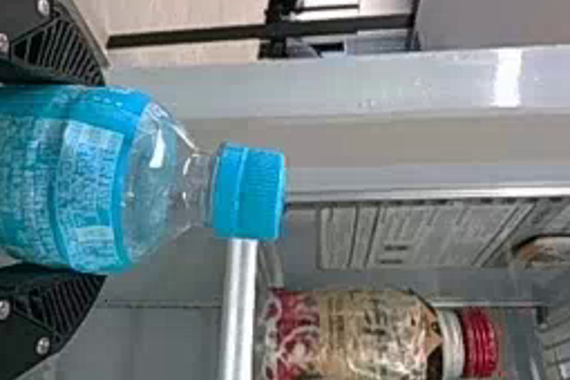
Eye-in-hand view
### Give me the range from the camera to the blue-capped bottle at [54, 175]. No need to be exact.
It's about 14 cm away.

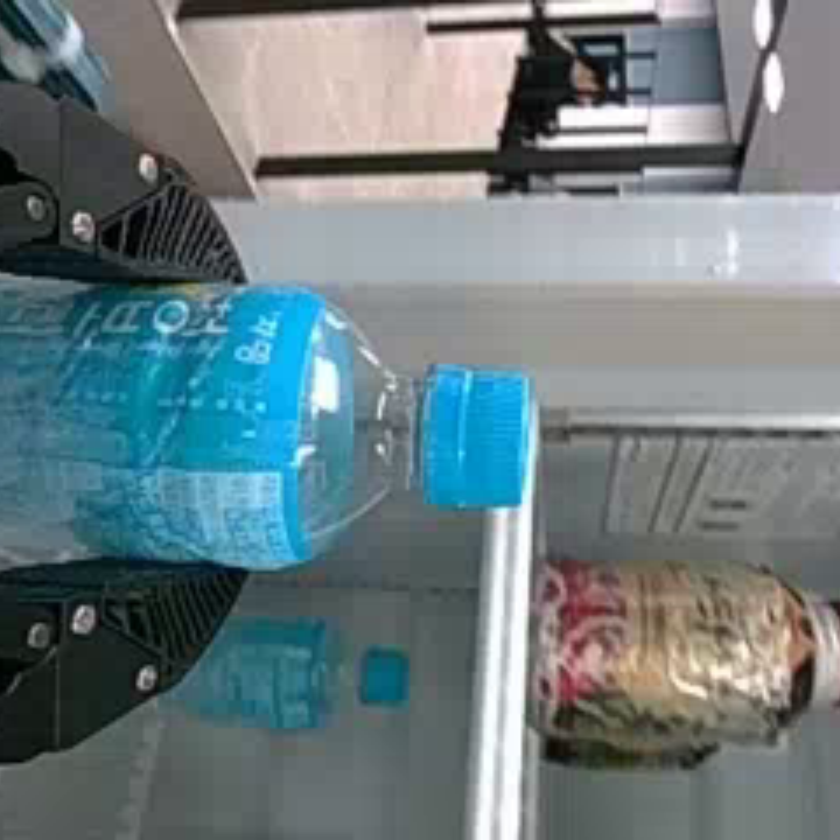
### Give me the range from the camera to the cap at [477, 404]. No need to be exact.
It's about 17 cm away.

